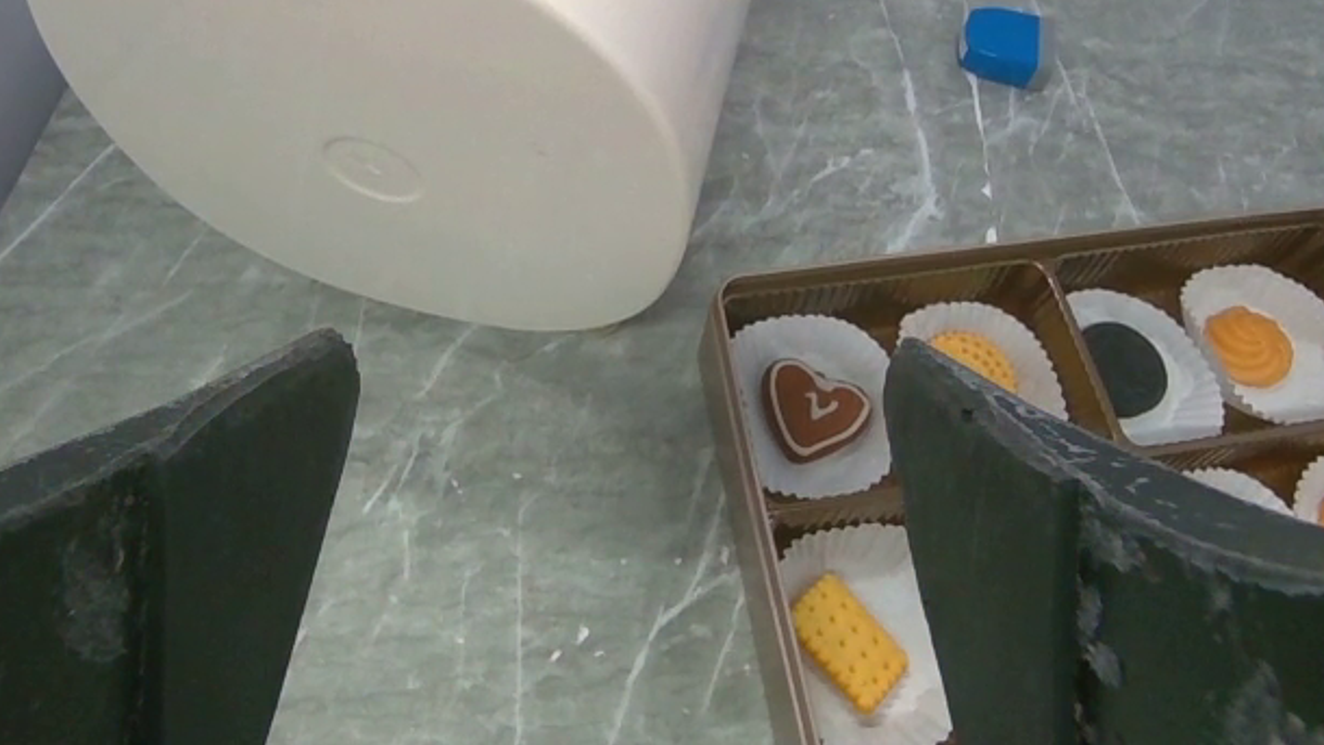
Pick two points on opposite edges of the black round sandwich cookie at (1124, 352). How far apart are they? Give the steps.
Physical size ≈ 4.4 cm
Opposite edges: (1110, 321), (1149, 408)
Apparent size = √((1149 - 1110)² + (408 - 321)²) = 95 px
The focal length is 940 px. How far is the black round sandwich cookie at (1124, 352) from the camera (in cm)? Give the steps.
Depth = focal length · physical size / apparent size = 940 · 4.4 / 95 = 43.5 cm
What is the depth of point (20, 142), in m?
0.496
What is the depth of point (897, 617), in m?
0.384
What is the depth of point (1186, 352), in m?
0.446
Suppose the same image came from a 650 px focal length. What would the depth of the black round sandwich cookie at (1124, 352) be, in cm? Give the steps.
Depth = focal length · physical size / apparent size = 650 · 4.4 / 95 = 30.1 cm
